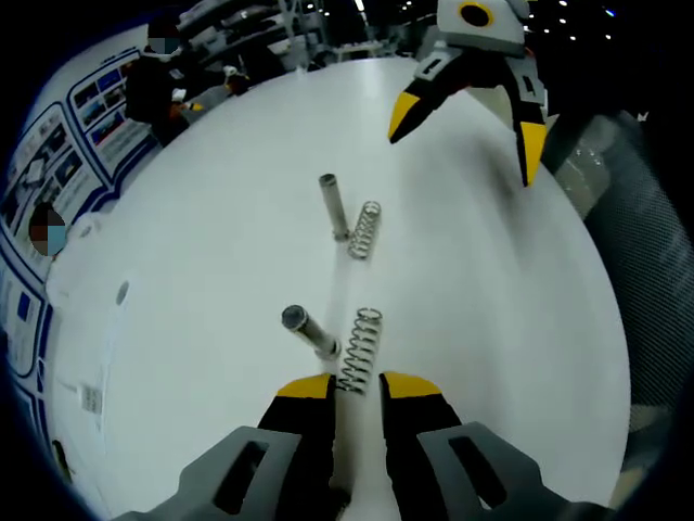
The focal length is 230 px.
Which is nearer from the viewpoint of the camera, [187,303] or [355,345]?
[355,345]

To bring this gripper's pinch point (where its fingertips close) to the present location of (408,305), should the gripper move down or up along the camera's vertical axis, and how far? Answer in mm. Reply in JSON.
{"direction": "up", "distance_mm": 33}

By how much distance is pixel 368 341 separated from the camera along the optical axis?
5.43 inches

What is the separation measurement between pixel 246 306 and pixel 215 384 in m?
0.068

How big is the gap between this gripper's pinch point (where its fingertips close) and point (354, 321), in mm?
39

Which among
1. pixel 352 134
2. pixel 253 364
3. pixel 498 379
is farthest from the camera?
pixel 352 134

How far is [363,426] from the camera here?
109 millimetres

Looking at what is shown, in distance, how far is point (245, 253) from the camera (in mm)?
197

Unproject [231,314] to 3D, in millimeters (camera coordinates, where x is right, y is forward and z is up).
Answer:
(-96, 163, -38)

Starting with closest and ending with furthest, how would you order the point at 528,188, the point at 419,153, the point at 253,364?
the point at 253,364
the point at 528,188
the point at 419,153

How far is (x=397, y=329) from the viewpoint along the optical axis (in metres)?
0.140

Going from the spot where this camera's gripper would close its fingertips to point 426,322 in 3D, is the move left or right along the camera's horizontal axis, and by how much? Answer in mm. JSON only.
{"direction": "right", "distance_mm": 44}

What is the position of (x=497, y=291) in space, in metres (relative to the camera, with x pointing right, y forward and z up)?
(0.103, 0.140, -0.018)

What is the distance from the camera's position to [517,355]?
0.370 ft

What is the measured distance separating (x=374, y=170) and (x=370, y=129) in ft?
0.392

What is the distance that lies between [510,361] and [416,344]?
65 mm

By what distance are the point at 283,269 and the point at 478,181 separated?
0.211 meters

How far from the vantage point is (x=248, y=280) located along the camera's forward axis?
0.586 feet

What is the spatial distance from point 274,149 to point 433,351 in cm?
34.5

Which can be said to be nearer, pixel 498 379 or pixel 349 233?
pixel 498 379

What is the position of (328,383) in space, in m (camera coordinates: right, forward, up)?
(-0.011, 0.094, -0.053)

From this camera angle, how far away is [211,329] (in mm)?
158

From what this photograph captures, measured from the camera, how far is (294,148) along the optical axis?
302mm

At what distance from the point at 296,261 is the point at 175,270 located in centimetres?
15.7

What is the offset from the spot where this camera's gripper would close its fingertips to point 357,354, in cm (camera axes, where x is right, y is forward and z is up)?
(0.0, 1.9, 0.5)

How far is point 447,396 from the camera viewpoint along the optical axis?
0.363 feet

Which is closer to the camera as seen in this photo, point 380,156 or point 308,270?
point 308,270
